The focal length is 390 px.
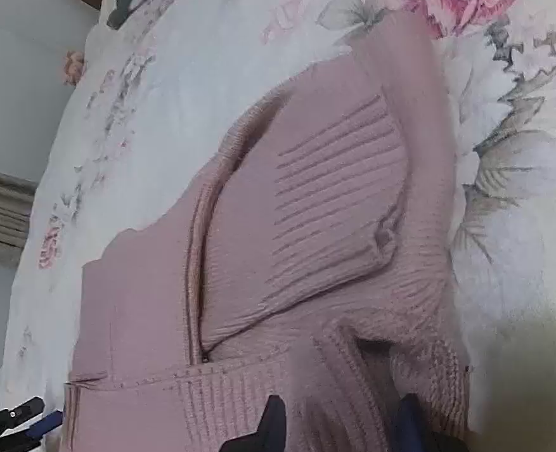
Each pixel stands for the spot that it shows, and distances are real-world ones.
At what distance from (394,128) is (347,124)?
0.03 metres

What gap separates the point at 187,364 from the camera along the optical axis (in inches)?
8.66

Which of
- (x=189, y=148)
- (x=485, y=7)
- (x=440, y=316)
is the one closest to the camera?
(x=440, y=316)

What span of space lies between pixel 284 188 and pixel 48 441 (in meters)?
0.55

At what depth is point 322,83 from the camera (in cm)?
21.5

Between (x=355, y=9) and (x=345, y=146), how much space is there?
5.35 inches

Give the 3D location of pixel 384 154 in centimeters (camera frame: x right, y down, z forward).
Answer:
(4.4, -3.2, 16.1)

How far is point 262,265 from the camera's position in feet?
0.65

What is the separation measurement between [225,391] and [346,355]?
0.09m

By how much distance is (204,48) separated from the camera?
0.47m

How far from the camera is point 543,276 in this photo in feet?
0.34

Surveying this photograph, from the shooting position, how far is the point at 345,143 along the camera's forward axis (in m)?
0.18

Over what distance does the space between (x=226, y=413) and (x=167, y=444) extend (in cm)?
7.1

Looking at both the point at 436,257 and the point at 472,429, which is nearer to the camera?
the point at 472,429

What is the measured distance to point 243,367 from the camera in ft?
0.61

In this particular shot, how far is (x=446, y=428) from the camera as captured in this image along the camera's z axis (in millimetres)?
104

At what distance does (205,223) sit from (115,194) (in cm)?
32.7

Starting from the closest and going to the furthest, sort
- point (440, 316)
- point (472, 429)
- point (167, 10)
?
point (472, 429), point (440, 316), point (167, 10)

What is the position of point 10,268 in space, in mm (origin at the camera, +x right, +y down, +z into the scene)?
(-1145, 108, 1366)

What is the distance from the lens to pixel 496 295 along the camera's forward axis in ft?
0.37

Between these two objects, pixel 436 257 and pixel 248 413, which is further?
pixel 248 413

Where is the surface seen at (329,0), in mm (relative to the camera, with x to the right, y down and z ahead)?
(33, -186, 277)
